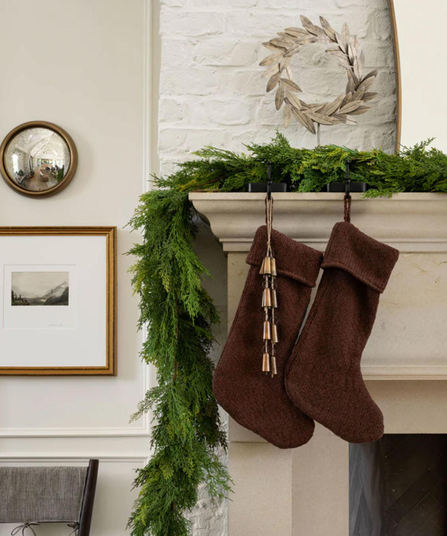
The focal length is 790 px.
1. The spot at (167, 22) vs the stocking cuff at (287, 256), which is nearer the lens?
stocking cuff at (287, 256)
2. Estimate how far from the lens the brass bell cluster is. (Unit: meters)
1.76
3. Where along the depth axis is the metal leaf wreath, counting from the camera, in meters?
2.04
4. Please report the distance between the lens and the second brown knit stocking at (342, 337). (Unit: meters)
1.78
